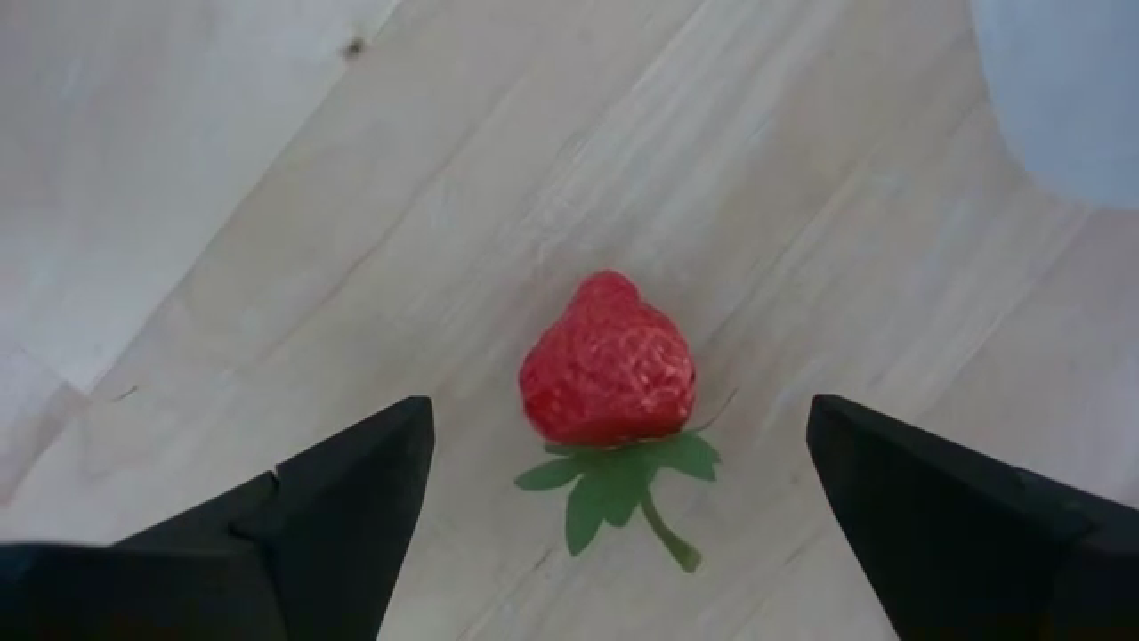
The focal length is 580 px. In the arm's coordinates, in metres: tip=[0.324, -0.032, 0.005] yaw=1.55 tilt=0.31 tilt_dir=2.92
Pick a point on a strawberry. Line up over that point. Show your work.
Strawberry: at (605, 364)
Spot straight below the gripper: (627, 425)
Error right in the picture ≈ -0.005 m
Error up in the picture ≈ 0.013 m
Picture right, in the arm's axes = (cos(yaw), sin(yaw)) = (cos(1.55), sin(1.55)) = (0.021, 1.000)
Picture up, in the arm's axes = (-sin(yaw), cos(yaw)) = (-1.000, 0.021)
Move = error right × picture right + error up × picture up = -0.005 × (0.021, 1.000) + 0.013 × (-1.000, 0.021) = (-0.013, -0.005) m
New position = tip + move = (0.324, -0.032) + (-0.013, -0.005) = (0.311, -0.037) m
Distance to move = √((-0.013)² + (-0.005)²) = 0.014 m
Lined up already (within 0.02 m)? 0.014 < 0.02, so yes
